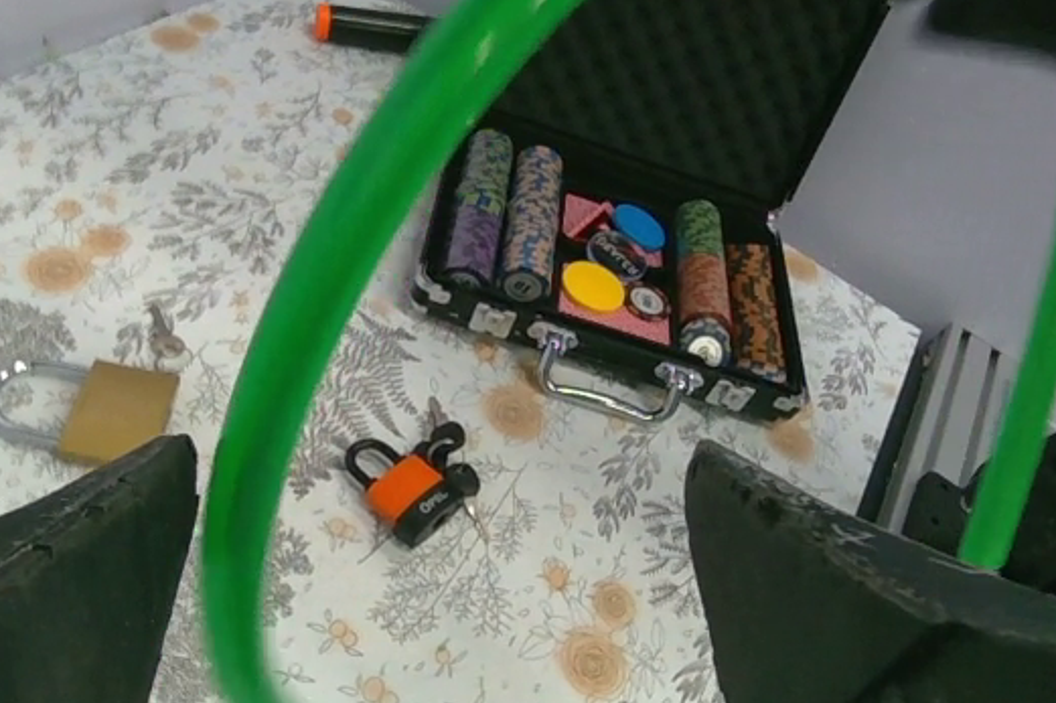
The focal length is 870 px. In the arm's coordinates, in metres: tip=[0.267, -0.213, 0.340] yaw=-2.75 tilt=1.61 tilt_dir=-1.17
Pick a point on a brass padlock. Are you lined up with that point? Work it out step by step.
Brass padlock: at (122, 408)
Where the gripper would land if it went straight down: below the image
Error right in the image ≈ -0.105 m
Error up in the image ≈ 0.222 m
Image right, in the arm's axes = (cos(yaw), sin(yaw)) = (cos(-2.75), sin(-2.75)) = (-0.924, -0.382)
Image up, in the arm's axes = (-sin(yaw), cos(yaw)) = (0.382, -0.924)
Move = error right * image right + error up * image up = -0.105 * (-0.924, -0.382) + 0.222 * (0.382, -0.924) = (0.182, -0.165) m
Target = tip + move = (0.267, -0.213) + (0.182, -0.165) = (0.449, -0.378) m
Distance to move = sqrt(0.182^2 + (-0.165)^2) = 0.246 m
Lined up (within 0.02 m)? 0.246 >= 0.02, so no
